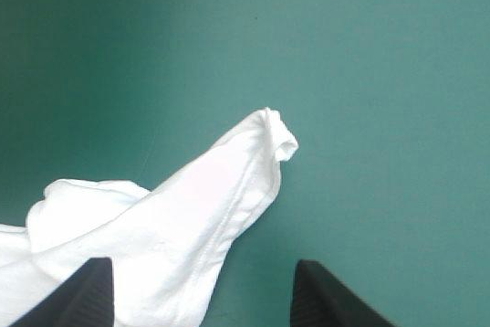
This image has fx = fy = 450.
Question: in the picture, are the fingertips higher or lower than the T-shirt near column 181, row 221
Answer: lower

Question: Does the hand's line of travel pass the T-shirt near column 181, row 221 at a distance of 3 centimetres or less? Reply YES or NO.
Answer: NO

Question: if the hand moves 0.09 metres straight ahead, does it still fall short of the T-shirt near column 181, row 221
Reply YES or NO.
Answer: YES

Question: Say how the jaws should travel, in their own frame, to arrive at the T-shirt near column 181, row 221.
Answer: left: 1.3 centimetres, down: 6.6 centimetres, forward: 17.1 centimetres

